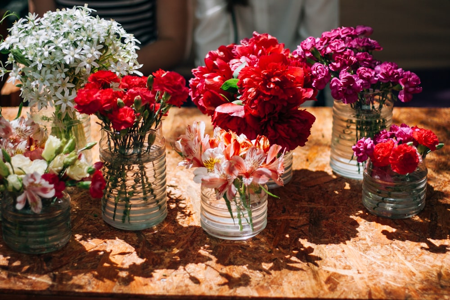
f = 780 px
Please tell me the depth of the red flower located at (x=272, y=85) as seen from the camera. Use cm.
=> approx. 103.2 centimeters
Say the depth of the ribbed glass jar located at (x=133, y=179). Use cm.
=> approx. 106.7 centimeters
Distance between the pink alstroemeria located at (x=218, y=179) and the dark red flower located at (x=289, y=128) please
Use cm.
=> approx. 12.5 centimeters
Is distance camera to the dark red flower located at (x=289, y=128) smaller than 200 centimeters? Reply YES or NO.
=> YES
